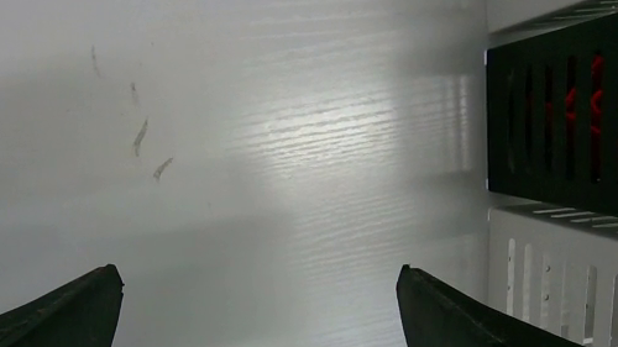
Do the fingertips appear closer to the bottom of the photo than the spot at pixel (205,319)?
nope
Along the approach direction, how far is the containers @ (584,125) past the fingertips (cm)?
about 6.5 centimeters
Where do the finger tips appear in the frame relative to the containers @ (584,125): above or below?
below
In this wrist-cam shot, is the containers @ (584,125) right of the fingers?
yep
